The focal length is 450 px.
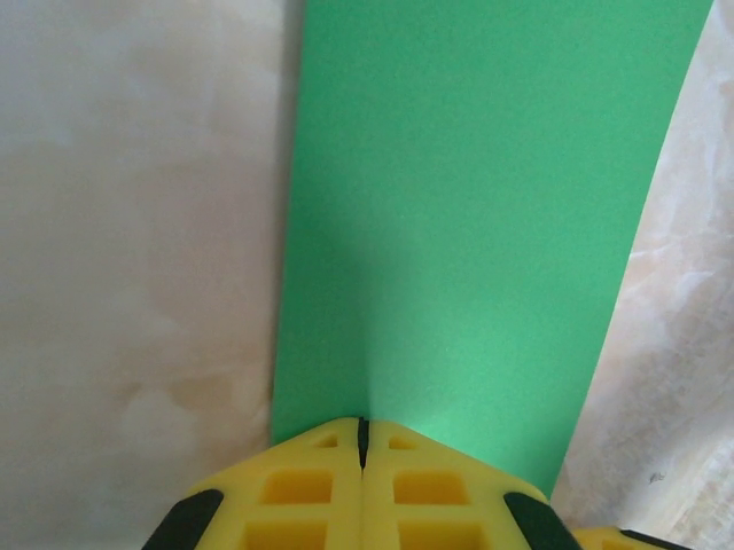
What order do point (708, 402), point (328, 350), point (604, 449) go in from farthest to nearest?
point (708, 402) → point (604, 449) → point (328, 350)

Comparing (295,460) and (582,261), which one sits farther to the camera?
(582,261)

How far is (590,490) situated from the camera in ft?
0.547

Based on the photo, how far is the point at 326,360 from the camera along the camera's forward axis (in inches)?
3.26

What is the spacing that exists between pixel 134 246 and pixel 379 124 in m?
0.040

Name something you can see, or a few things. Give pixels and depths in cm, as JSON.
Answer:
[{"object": "paper", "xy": [482, 230], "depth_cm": 8.9}]

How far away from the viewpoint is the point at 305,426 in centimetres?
8.7

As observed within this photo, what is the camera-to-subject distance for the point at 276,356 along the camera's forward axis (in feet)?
0.255

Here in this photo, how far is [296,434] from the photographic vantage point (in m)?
0.086

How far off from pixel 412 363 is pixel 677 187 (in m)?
0.088

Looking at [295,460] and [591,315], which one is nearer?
[295,460]

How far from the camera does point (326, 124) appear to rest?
0.067m

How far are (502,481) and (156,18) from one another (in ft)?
0.252

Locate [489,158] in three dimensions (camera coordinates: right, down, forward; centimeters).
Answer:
(2.4, -2.2, 8.4)

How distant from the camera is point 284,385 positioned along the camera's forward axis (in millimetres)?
80

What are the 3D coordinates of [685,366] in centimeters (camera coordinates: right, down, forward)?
(12.1, 3.2, 16.6)

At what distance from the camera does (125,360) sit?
66 mm

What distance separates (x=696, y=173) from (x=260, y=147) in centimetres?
12.0
